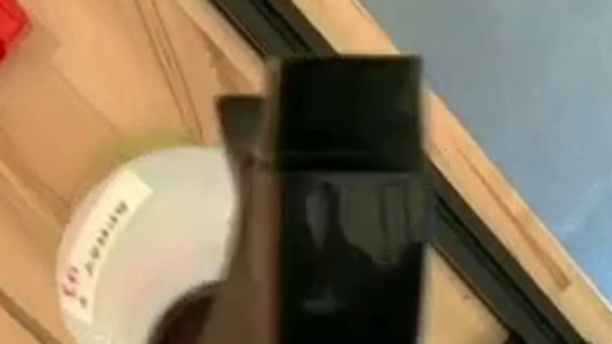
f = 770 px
What distance is pixel (x=48, y=260) from the camera at?
Somewhere near 29.7 cm.
Are the camera and pixel (x=389, y=288) more than 3.7 cm apart? Return a boolean.
True
Depth reading at pixel (x=460, y=335)?
About 34.2 cm from the camera.
